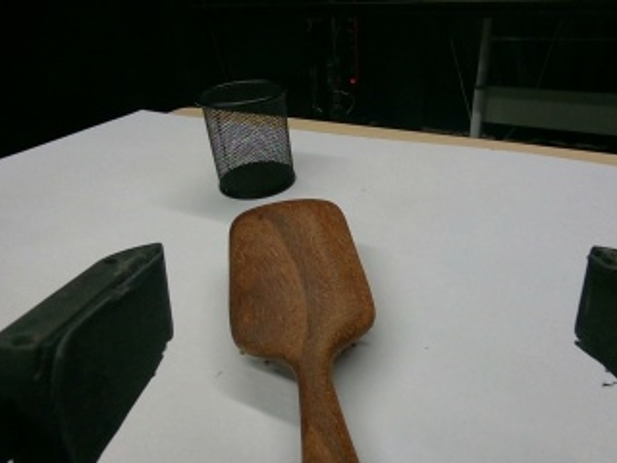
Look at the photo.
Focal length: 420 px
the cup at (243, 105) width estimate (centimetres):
7
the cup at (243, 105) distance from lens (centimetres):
37
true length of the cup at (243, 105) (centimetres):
12
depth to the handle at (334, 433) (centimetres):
18
